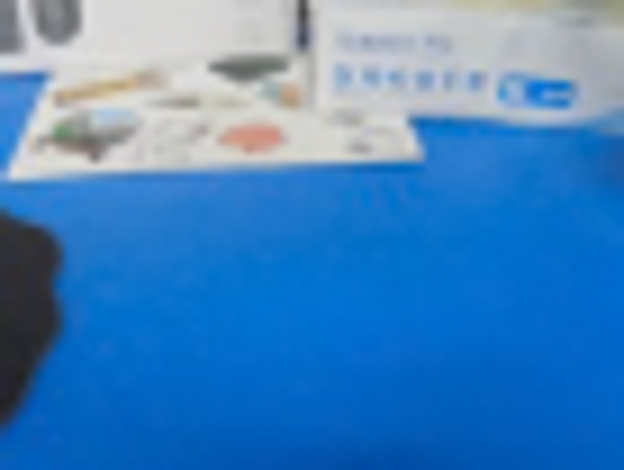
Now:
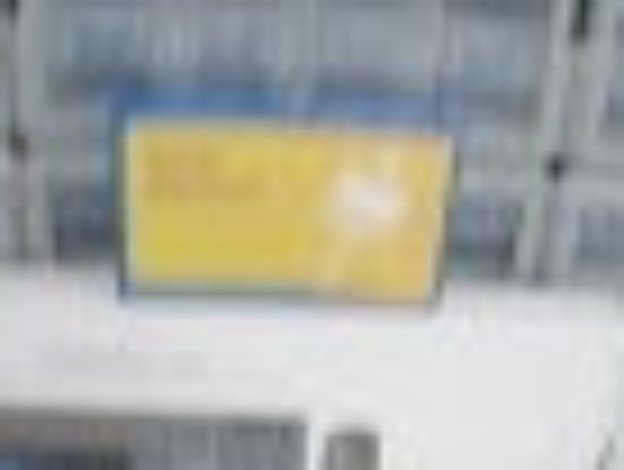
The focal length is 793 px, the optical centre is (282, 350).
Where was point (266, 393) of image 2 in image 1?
out of view
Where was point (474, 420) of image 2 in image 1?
out of view
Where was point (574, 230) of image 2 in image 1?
out of view
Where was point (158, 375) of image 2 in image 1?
out of view
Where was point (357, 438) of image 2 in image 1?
out of view
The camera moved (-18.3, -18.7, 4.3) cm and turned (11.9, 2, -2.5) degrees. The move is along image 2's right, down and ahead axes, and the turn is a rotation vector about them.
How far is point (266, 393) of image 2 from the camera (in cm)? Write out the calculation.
In image 1: out of view, so can't triangulate
Depth by eye ≈ 40.0 cm
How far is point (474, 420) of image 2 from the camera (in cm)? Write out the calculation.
In image 1: out of view, so can't triangulate
Depth by eye ≈ 41.1 cm
